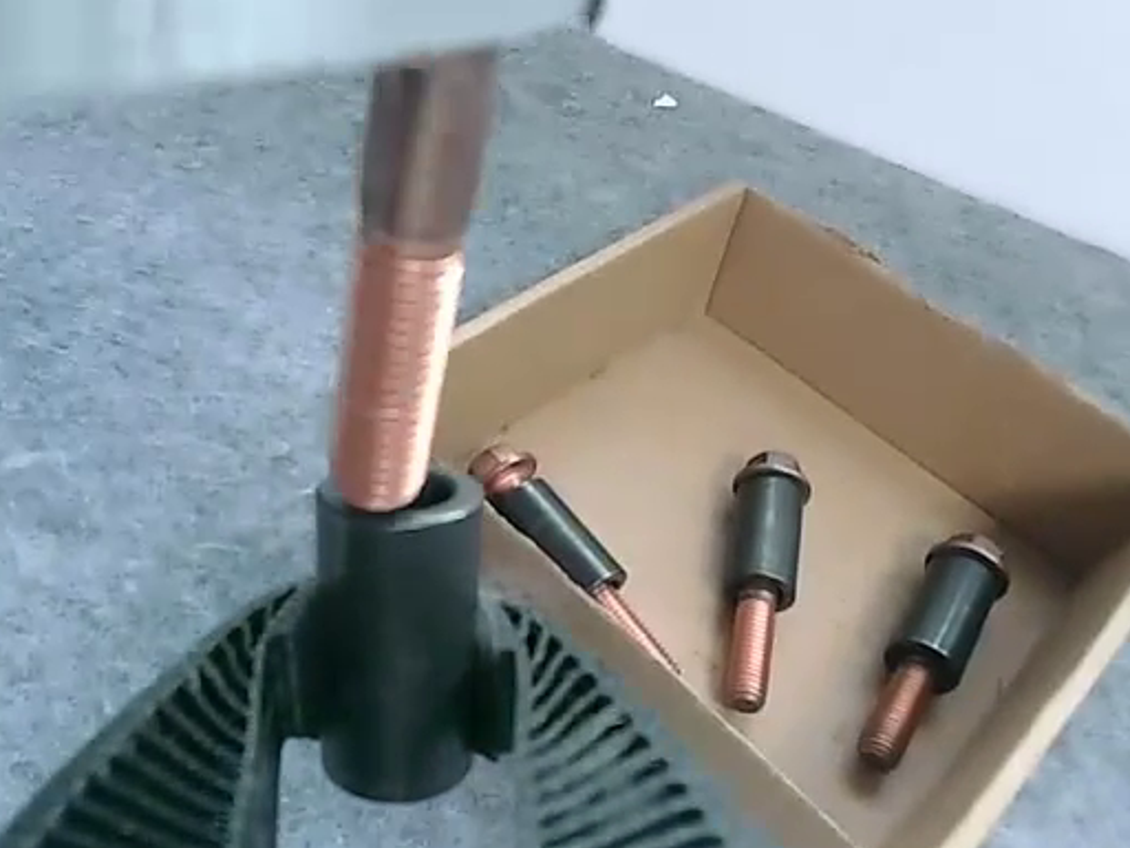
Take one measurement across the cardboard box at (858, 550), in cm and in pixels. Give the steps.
Actual span ≈ 15.4 cm
Edge pixels: (579, 265), (1047, 743)
Span in pixels = √((1047 − 579)² + (743 − 265)²) = 669 px
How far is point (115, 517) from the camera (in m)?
0.257
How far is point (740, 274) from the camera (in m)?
0.326
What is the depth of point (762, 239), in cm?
31.3
